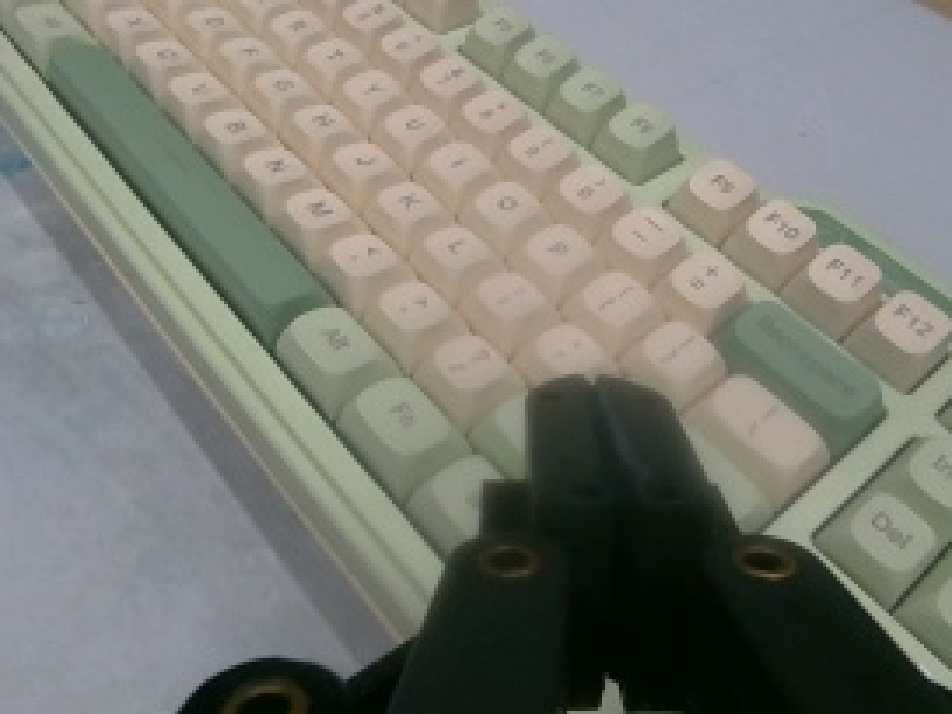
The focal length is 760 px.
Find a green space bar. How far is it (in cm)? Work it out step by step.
Location: (267, 288)
Edges: (150, 210), (207, 164)
Size in pixels = sqrt((207 - 150)^2 + (210 - 164)^2) = 73 px
Real size ≈ 1.7 cm
Distance from the camera = focal length * real size / size in pixels = 760 * 1.7 / 73 = 17.7 cm
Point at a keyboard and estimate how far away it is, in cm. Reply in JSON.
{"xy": [411, 229], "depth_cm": 17.7}
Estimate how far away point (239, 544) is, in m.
0.16
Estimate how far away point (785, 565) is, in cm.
7.3
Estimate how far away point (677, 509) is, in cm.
8.0
